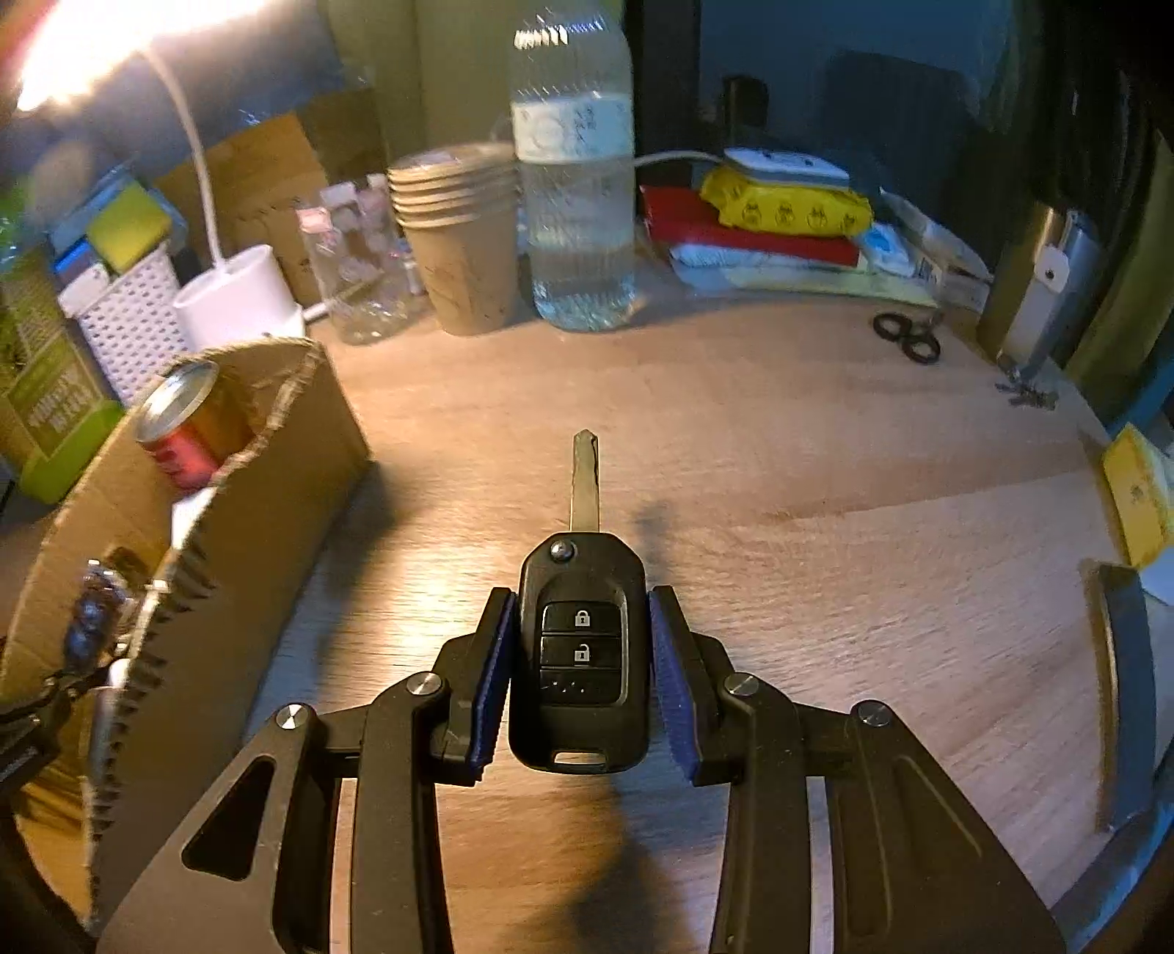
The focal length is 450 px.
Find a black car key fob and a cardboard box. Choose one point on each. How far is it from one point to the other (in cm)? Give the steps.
Black car key fob: at (585, 647), depth ≈ 10.3 cm
Cardboard box: at (218, 607), depth ≈ 10.8 cm
Gap in the image plane ≈ 12.0 cm
Depth gap = 10.8 - 10.3 = 0.5 cm
Straight-line distance = √(gap in the image plane² + depth gap²) = √(12.0² + 0.5²) = 12.0 cm
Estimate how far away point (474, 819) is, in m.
0.111
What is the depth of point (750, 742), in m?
0.063
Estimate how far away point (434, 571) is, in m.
0.170
